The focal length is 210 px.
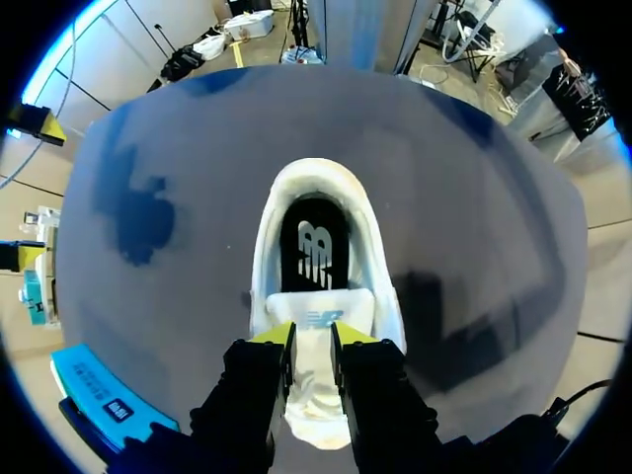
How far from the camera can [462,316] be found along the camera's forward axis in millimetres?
200

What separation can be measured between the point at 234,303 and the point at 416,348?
0.712 feet

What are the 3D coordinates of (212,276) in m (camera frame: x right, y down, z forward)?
(-0.119, 0.041, 0.222)

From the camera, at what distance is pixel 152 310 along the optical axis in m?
0.222

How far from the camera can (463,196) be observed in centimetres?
21.4

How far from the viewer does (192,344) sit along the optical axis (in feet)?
0.705

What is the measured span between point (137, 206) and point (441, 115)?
0.490 metres

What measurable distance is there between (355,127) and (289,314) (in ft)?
0.745

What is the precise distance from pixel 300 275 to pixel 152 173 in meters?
0.288

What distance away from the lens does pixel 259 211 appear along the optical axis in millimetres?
226

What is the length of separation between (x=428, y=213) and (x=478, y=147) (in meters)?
0.161

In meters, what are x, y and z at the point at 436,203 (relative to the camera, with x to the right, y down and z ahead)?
(0.146, -0.045, 0.216)

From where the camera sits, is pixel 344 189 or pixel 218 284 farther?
pixel 218 284

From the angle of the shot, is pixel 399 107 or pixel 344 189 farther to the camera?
pixel 399 107

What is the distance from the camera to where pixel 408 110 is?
23.0 cm

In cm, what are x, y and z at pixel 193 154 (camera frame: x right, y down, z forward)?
(-17.1, -12.3, 24.0)

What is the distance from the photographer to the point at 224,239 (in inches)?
8.86

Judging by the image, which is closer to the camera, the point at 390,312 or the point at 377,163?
the point at 390,312

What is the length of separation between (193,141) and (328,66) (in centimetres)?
23.9

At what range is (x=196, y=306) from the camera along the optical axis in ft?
0.720

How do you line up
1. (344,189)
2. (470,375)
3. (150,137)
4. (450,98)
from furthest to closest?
1. (150,137)
2. (450,98)
3. (470,375)
4. (344,189)

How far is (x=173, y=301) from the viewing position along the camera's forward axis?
0.222m

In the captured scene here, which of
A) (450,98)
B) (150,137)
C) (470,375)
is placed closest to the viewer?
(470,375)
